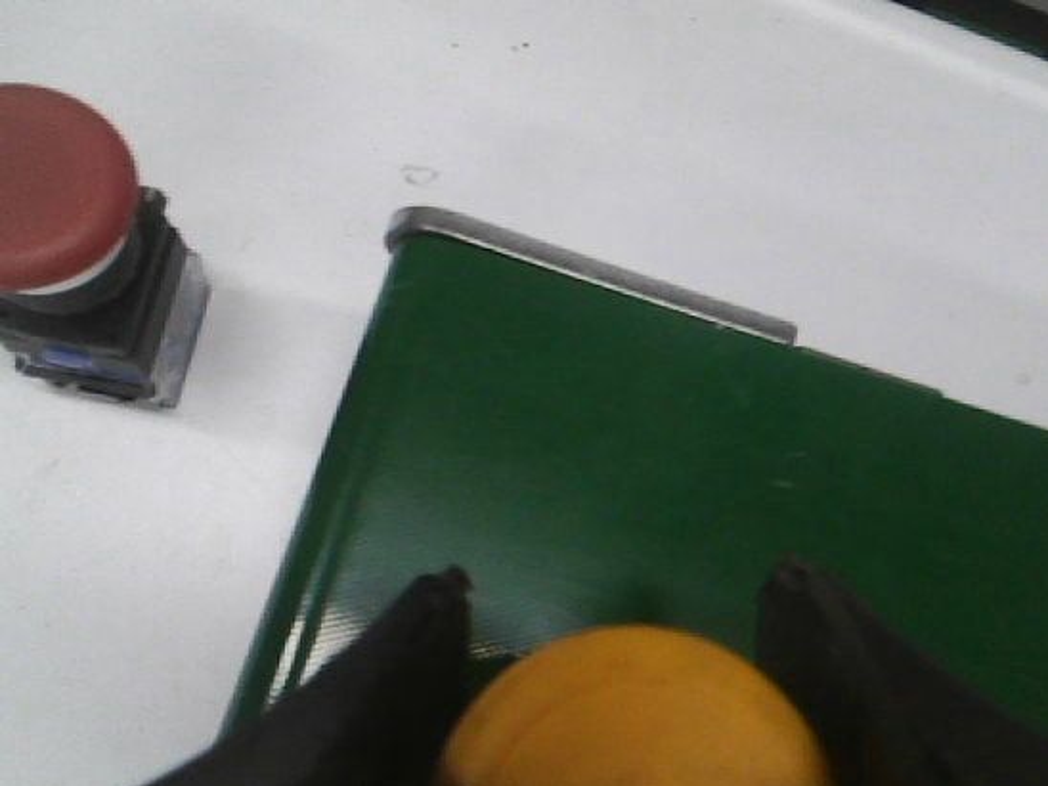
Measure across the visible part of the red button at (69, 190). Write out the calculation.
Real span ≈ 3.3 cm
Edges: (69, 96), (69, 278)
Apparent span = 278 - 96 = 182 px
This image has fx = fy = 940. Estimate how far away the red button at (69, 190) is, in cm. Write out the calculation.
Distance = focal length · real span / apparent span = 940 · 3.3 / 182 = 17.0 cm
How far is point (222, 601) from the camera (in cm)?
21.7
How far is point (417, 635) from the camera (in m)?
0.104
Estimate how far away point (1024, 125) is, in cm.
30.4
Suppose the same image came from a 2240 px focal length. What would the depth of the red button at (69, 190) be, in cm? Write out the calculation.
Distance = focal length · real span / apparent span = 2240 · 3.3 / 182 = 40.6 cm
